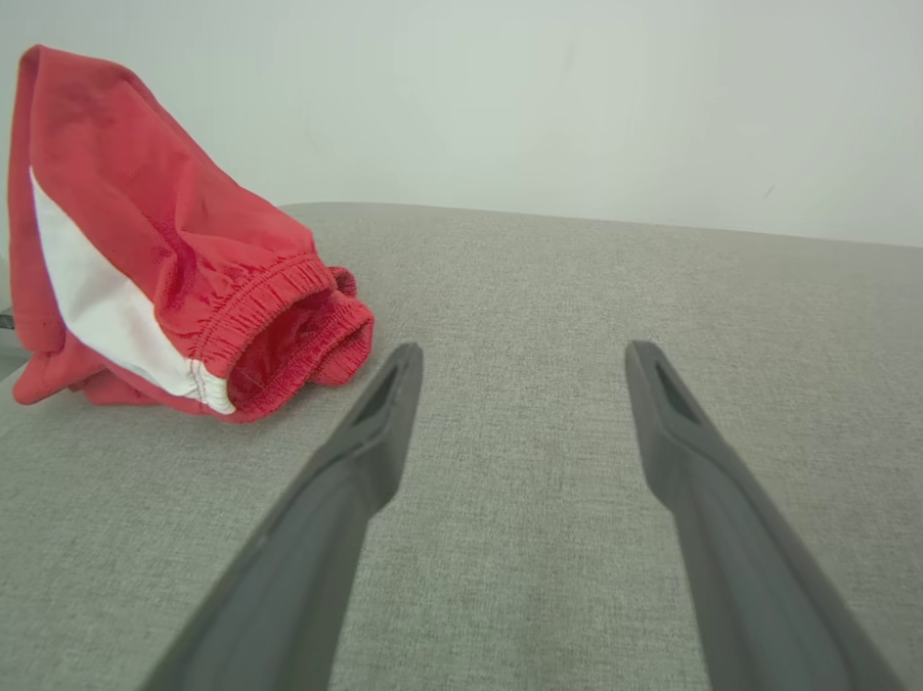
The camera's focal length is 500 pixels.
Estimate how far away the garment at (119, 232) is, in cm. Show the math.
Real size ≈ 13.8 cm
Edges: (9, 223), (316, 249)
Apparent size = sqrt((316 - 9)^2 + (249 - 223)^2) = 308 px
Distance = focal length * real size / apparent size = 500 * 13.8 / 308 = 22.4 cm
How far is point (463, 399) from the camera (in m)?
0.251
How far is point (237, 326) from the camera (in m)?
0.201
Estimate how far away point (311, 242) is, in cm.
23.7
